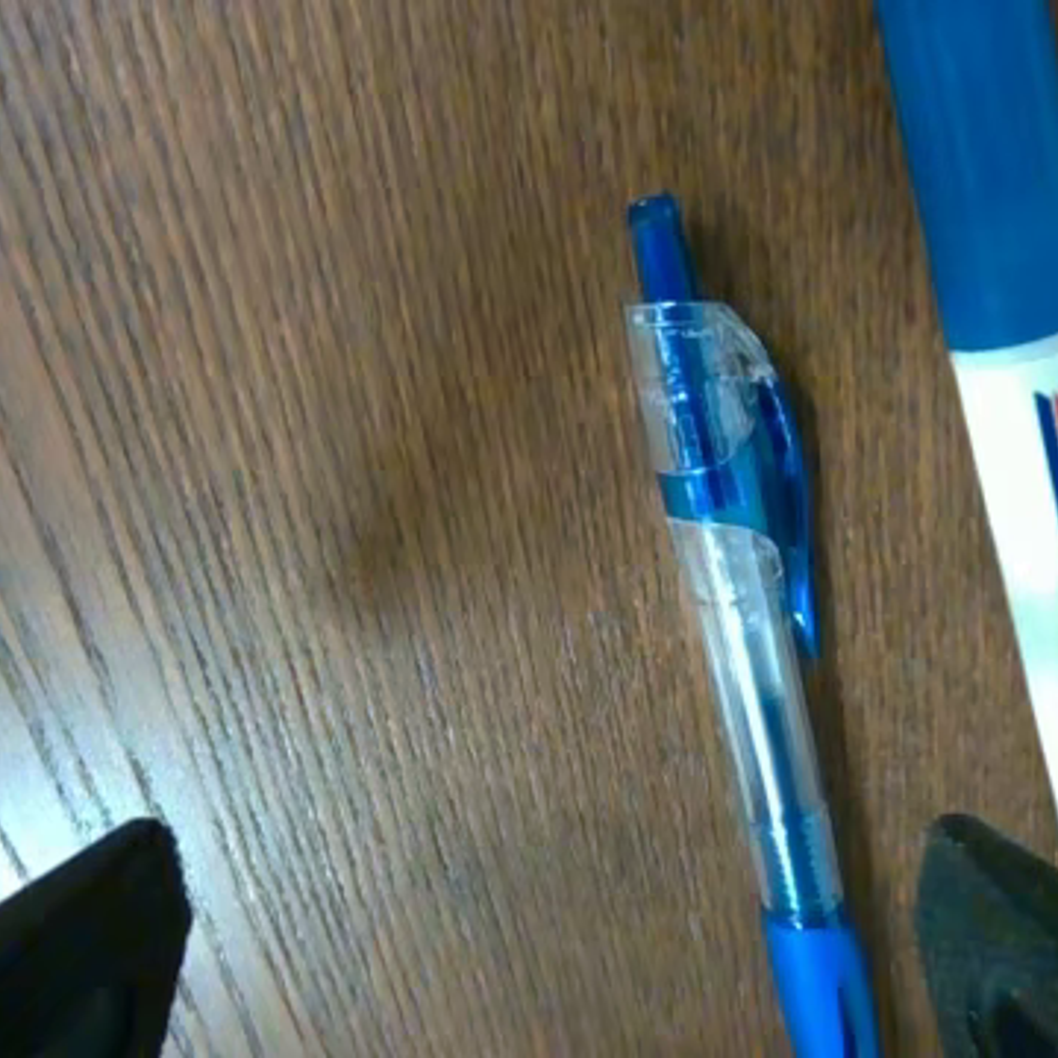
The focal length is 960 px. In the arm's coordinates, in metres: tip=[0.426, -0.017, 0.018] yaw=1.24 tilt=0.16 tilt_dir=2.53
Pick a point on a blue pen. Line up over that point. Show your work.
Blue pen: at (715, 401)
Going straight down, the gripper lands at: (546, 723)
Error right in the image: about 0.018 m
Error up in the image: about 0.043 m
Image right, in the arm's axes = (cos(yaw), sin(yaw)) = (cos(1.24), sin(1.24)) = (0.325, 0.946)
Image up, in the arm's axes = (-sin(yaw), cos(yaw)) = (-0.946, 0.325)
Move = error right * image right + error up * image up = 0.018 * (0.325, 0.946) + 0.043 * (-0.946, 0.325) = (-0.035, 0.031) m
Target = tip + move = (0.426, -0.017) + (-0.035, 0.031) = (0.391, 0.014) m
Distance to move = sqrt((-0.035)^2 + 0.031^2) = 0.047 m
Already lined up (within 0.02 m)? 0.047 >= 0.02, so no
